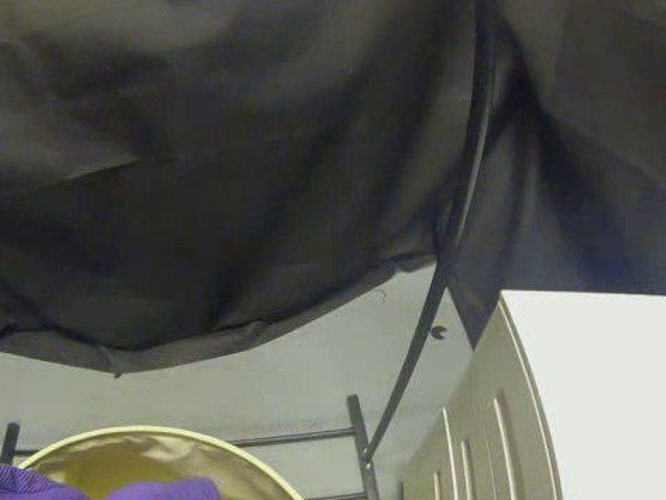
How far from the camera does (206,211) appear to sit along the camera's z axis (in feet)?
2.798

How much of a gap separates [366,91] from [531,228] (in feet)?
1.622

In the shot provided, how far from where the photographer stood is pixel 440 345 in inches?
40.75

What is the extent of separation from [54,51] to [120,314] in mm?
663

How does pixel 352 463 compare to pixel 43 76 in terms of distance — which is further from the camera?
pixel 352 463

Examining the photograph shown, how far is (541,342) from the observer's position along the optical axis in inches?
15.27

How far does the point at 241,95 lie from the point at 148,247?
0.389 metres

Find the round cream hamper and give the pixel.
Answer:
(280, 486)

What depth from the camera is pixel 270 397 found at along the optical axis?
945 mm

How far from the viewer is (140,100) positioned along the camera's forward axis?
0.705m

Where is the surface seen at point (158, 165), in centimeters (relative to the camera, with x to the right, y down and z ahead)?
(-30.3, -18.4, 77.5)

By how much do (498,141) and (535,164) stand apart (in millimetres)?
106

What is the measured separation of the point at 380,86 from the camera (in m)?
0.852

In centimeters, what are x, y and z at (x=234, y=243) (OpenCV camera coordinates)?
(-19.7, -1.6, 90.9)

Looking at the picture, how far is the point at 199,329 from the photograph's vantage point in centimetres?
99.5

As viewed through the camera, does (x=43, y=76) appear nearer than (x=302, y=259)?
Yes

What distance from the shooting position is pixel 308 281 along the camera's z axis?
99.8 cm
